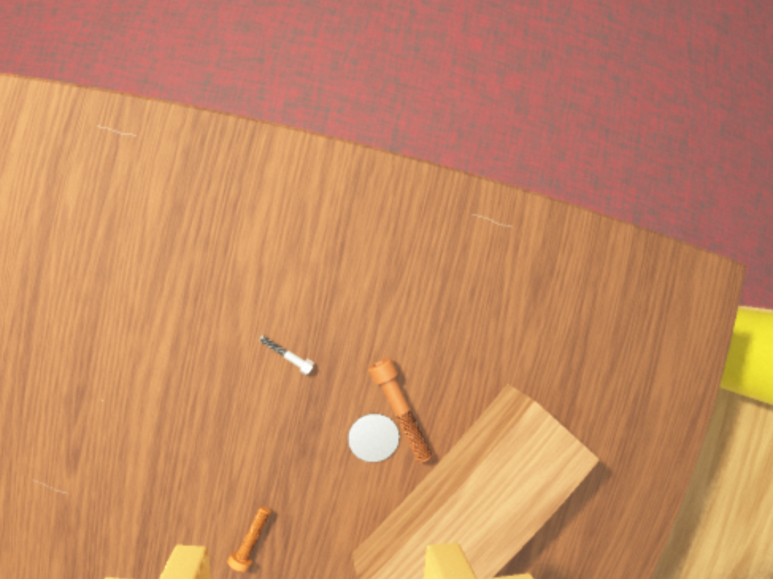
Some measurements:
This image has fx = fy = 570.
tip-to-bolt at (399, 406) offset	Right: 0.039 metres, up: 0.025 metres, forward: 0.100 metres.
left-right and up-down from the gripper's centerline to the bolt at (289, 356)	Left: 0.012 metres, up: 0.049 metres.
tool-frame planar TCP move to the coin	Right: 0.028 metres, up: 0.008 metres.
